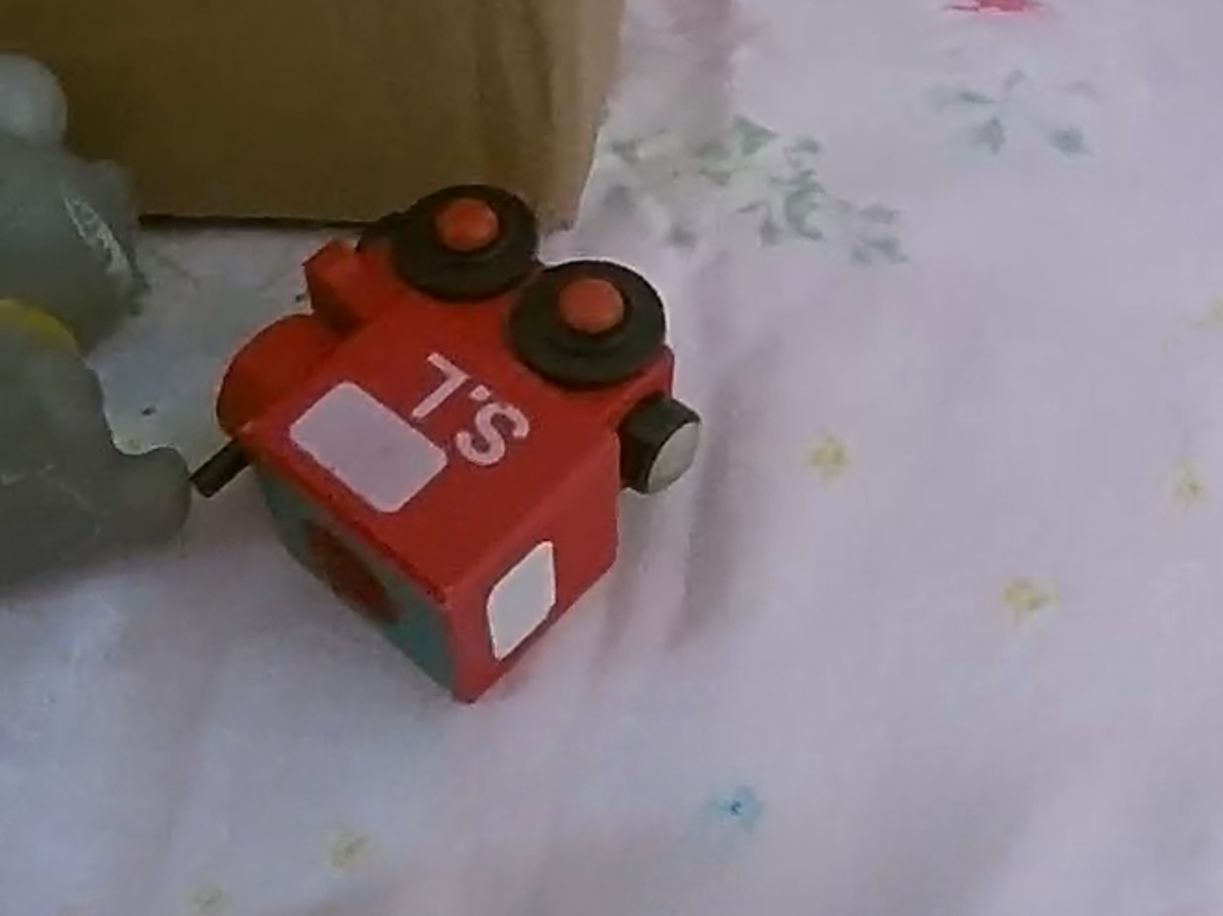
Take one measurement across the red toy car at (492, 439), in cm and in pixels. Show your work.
True size ~ 5.0 cm
Opposite edges: (307, 287), (616, 542)
Size in pixels = sqrt((616 - 307)**2 + (542 - 287)**2) = 401 px
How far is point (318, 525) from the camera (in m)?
0.158
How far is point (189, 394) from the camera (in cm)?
19.0
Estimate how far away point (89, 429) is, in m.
0.154
